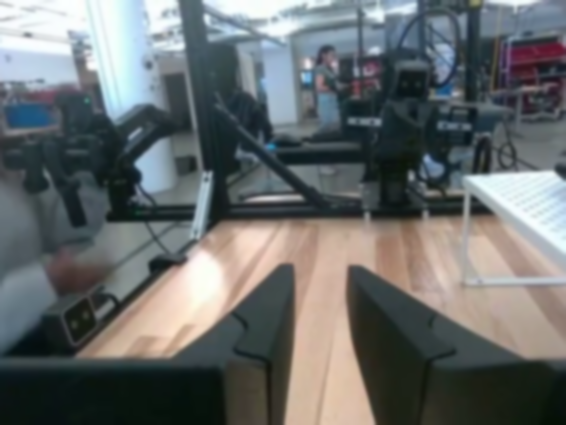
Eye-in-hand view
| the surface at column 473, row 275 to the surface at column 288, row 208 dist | 40.5 cm |
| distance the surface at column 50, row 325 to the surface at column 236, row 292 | 21.6 cm |
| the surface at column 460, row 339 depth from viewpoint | 6.4 cm |
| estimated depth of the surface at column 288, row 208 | 81.1 cm |
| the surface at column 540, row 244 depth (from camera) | 27.4 cm |
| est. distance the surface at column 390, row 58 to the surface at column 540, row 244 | 40.3 cm |
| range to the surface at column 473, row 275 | 49.5 cm |
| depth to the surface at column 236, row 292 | 51.7 cm |
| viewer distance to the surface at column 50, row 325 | 39.4 cm |
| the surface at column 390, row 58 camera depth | 58.3 cm |
